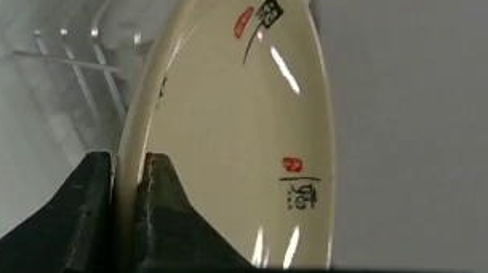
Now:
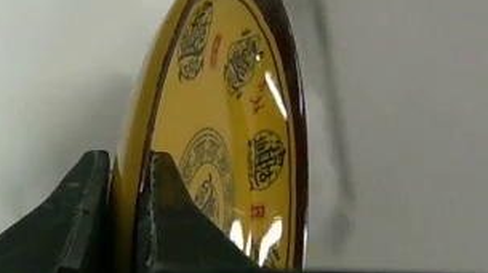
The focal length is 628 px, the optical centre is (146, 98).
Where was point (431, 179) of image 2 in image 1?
[398, 8]
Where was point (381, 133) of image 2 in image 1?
out of view
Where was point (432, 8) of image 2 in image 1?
out of view
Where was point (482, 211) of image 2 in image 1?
[446, 34]
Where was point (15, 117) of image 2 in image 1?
out of view
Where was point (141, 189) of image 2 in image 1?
on the gripper
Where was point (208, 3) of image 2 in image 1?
moved
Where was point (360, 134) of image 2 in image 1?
out of view
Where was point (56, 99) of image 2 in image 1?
out of view
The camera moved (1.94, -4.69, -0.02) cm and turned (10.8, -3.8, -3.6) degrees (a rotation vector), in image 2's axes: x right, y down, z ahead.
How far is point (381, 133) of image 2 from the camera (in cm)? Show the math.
Match in image 1: out of view, so can't triangulate
Depth by eye ≈ 81.1 cm
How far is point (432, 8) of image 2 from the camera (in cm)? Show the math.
Match in image 1: out of view, so can't triangulate
Depth by eye ≈ 79.2 cm
